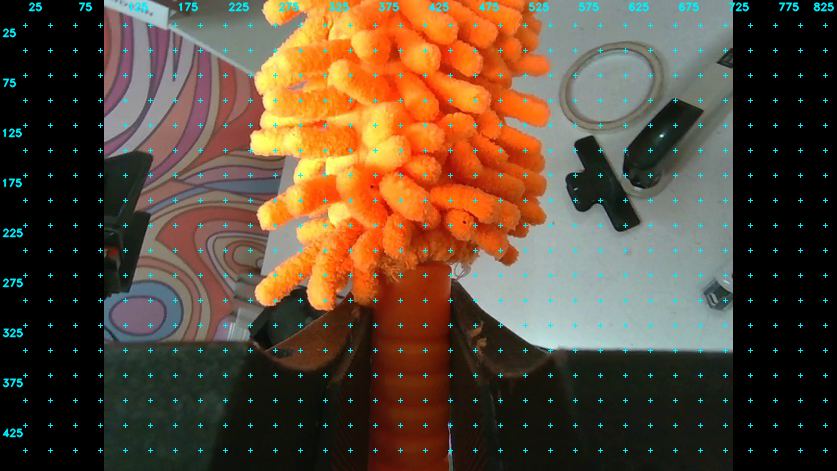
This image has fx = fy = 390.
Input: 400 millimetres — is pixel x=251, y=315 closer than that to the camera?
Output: no
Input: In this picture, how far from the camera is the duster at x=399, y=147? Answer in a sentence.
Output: In this image, the depth of the duster at x=399, y=147 is roughly 97 millimetres.
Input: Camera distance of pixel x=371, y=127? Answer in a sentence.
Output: Measured from the camera, pixel x=371, y=127 is 101 millimetres away.
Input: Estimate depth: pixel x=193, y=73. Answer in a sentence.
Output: The z-distance from the camera to pixel x=193, y=73 is 602 millimetres.
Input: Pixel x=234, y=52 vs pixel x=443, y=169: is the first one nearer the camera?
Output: no
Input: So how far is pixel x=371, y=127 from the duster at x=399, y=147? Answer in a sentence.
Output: The actual distance between pixel x=371, y=127 and the duster at x=399, y=147 is close to 11 millimetres.
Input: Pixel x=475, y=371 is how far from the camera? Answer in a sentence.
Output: Pixel x=475, y=371 is at a depth of 68 millimetres.
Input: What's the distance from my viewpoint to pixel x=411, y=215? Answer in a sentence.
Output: Relative to the camera, pixel x=411, y=215 sits at a depth of 98 millimetres.
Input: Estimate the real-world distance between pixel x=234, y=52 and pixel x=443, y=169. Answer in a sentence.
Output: Pixel x=234, y=52 and pixel x=443, y=169 are 537 millimetres apart.
